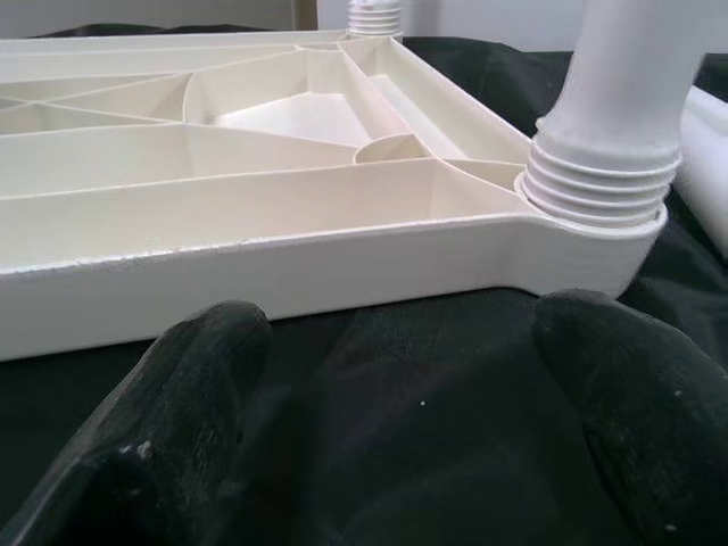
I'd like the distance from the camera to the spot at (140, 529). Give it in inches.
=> 2.3
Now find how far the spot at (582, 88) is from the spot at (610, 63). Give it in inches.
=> 0.3
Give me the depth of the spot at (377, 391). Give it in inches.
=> 4.6
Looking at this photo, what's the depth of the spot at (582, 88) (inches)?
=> 4.9
